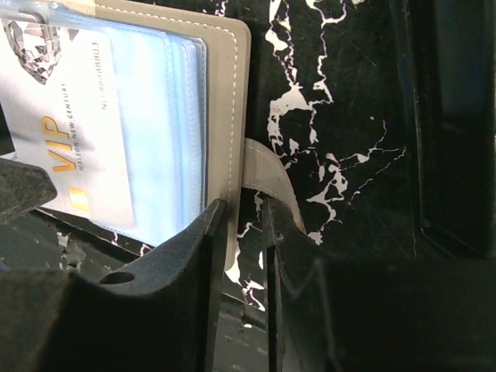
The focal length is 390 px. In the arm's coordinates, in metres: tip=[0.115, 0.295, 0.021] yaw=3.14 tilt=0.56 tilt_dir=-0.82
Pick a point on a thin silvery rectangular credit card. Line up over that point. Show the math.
Thin silvery rectangular credit card: pixel (50, 62)
Going straight down, the gripper lands at: (250, 197)
Gap right in the picture ≈ -0.073 m
Gap up in the picture ≈ 0.051 m
Picture right, in the arm's axes = (cos(yaw), sin(yaw)) = (cos(3.14), sin(3.14)) = (-1.000, 0.002)
Picture up, in the arm's axes = (-sin(yaw), cos(yaw)) = (-0.002, -1.000)
Move = gap right × picture right + gap up × picture up = -0.073 × (-1.000, 0.002) + 0.051 × (-0.002, -1.000) = (0.073, -0.051) m
Target = tip + move = (0.115, 0.295) + (0.073, -0.051) = (0.188, 0.244) m
Length of the move = √(0.073² + (-0.051)²) = 0.089 m
Lined up to begin with (within 0.02 m)? 0.089 ≥ 0.02, so no
